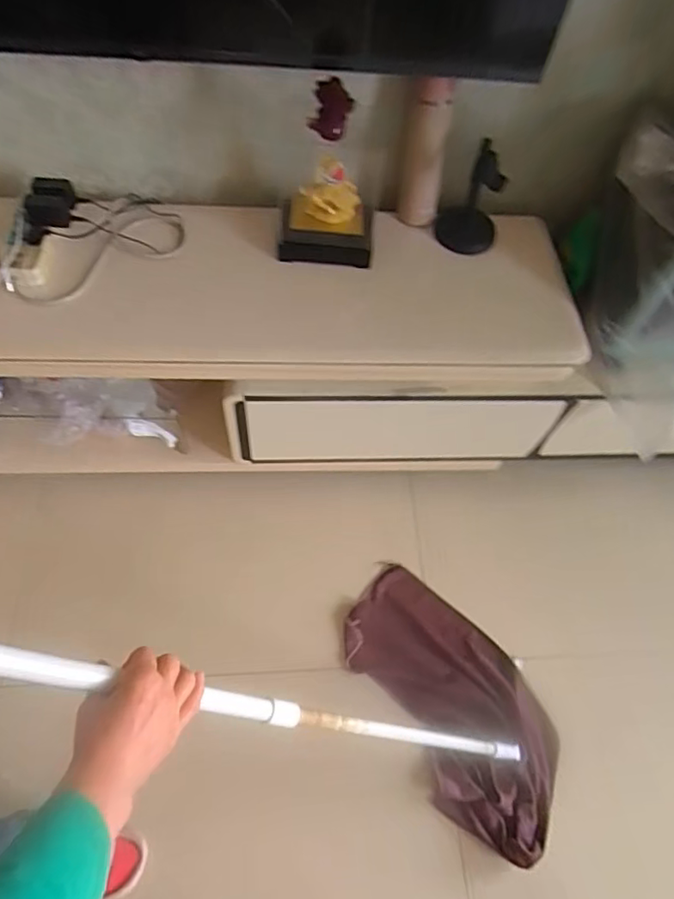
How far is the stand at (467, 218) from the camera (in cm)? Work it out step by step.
Edges: (496, 152), (440, 244)
Actual span ≈ 18.0 cm
Span in pixels = sqrt((496 - 440)^2 + (244 - 152)^2) = 108 px
Focal length ≈ 560 px
Distance = focal length * actual span / span in pixels = 560 * 18.0 / 108 = 93.3 cm
